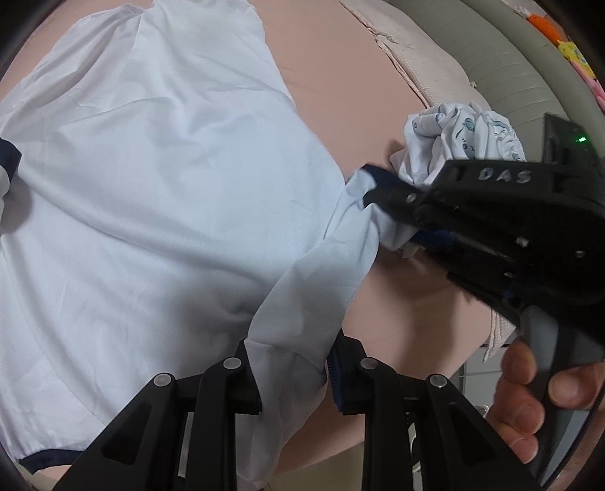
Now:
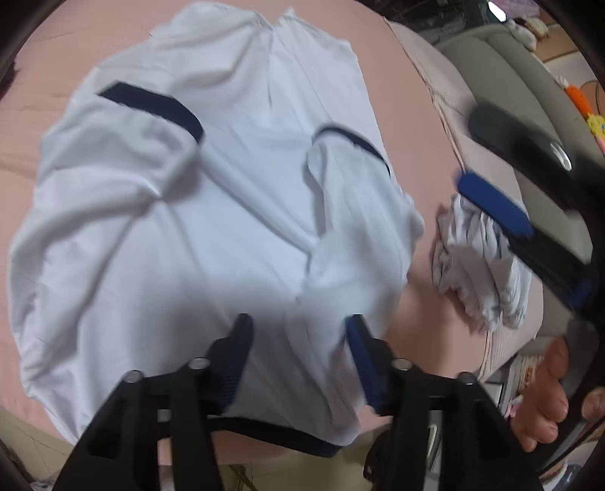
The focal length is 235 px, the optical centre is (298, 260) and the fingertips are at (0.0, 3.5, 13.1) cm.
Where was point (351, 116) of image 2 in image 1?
[241, 63]
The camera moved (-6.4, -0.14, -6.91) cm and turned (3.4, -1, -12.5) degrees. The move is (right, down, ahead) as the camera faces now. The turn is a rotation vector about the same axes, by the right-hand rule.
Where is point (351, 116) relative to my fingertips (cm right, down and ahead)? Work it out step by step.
In image 1: (241, 63)
Lens distortion: too large to triangulate
Depth ≈ 20.4 cm
Right of the camera ≈ 5.5 cm
Down from the camera ≈ -14.8 cm
From the fingertips = (right, down, depth) − fingertips = (5.5, -14.8, 20.4) − (0.0, 3.5, 13.1) = (5.5, -18.3, 7.3) cm
Would the fingertips close on that exact spot? no
